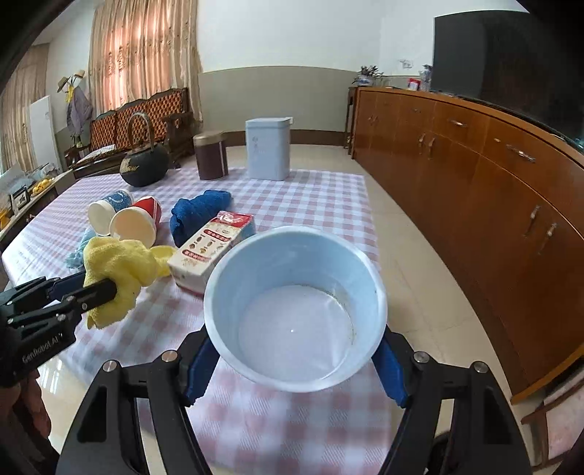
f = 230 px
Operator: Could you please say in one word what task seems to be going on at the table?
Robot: Tidying
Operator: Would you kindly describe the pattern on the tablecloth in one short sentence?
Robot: The tablecloth has a checked pattern.
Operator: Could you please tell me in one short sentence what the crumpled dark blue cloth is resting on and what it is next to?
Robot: The crumpled dark blue cloth is on the table, next to a red and white box.
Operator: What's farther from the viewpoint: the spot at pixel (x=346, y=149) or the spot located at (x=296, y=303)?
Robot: the spot at pixel (x=346, y=149)
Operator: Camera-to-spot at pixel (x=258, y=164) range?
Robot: 16.9 inches
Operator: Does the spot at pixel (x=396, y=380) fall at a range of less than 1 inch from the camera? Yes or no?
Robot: no
